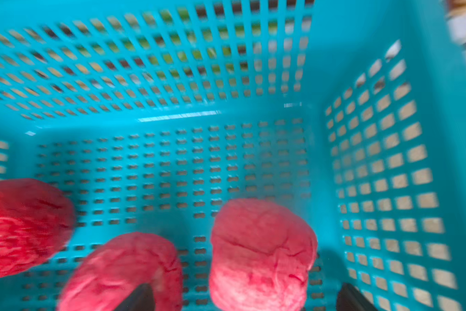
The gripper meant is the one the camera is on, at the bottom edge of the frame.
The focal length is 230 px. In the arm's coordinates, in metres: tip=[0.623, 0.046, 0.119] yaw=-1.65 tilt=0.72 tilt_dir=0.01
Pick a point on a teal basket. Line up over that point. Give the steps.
Teal basket: at (173, 89)
Spot straight below the gripper: (249, 283)
Error right in the image ≈ -0.064 m
Error up in the image ≈ 0.128 m
Image right, in the arm's axes = (cos(yaw), sin(yaw)) = (cos(-1.65), sin(-1.65)) = (-0.079, -0.997)
Image up, in the arm's axes = (-sin(yaw), cos(yaw)) = (0.997, -0.079)
Move = error right × image right + error up × image up = -0.064 × (-0.079, -0.997) + 0.128 × (0.997, -0.079) = (0.133, 0.054) m
New position = tip + move = (0.623, 0.046) + (0.133, 0.054) = (0.756, 0.100) m
Distance to move = √(0.133² + 0.054²) = 0.144 m
Lined up before moving (within 0.02 m)? 0.144 ≥ 0.02, so no
